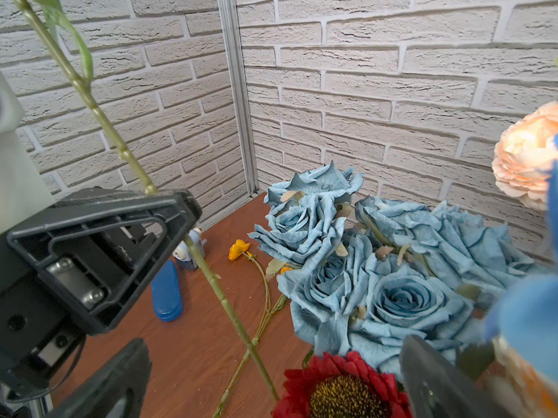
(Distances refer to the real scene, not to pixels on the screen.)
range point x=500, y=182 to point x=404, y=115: 35.3 cm
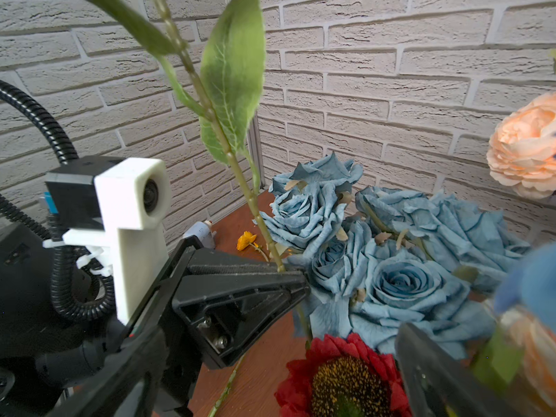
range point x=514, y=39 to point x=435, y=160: 21.4 cm
